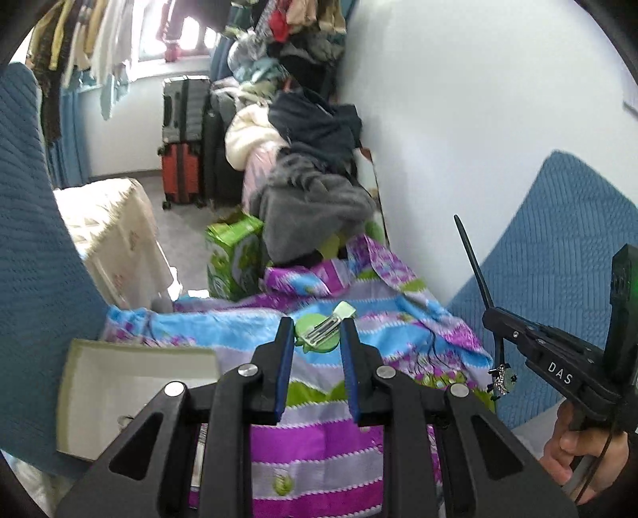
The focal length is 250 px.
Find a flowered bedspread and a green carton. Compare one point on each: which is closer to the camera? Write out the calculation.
Flowered bedspread: pixel (315, 464), depth ≈ 25.3 cm
Green carton: pixel (233, 238), depth ≈ 73.2 cm
Depths: 25.3 < 73.2
Closer: flowered bedspread
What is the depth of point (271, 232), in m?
0.75
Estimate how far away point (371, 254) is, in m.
0.68
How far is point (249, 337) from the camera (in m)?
0.41
